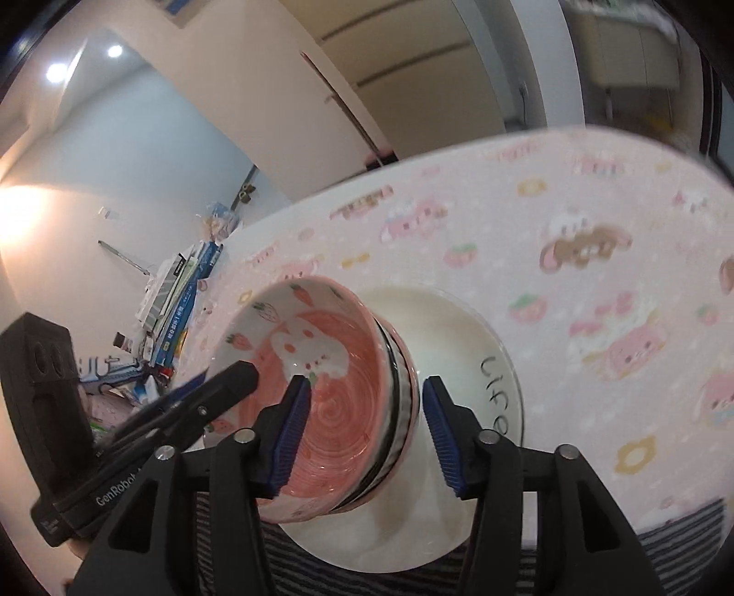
Input: camera distance: pixel 456,123 less than the pink strawberry-and-carrot bowl seen at 330,403?
Output: No.
Input: Which is closest to the camera between pixel 504,430 and pixel 277,118?
Output: Pixel 504,430.
Input: Find the distance between pixel 190,433 and the camera.
Output: Roughly 0.096 metres.
Input: How far away from the viewer does pixel 243,326 sit?
Output: Roughly 0.161 metres.
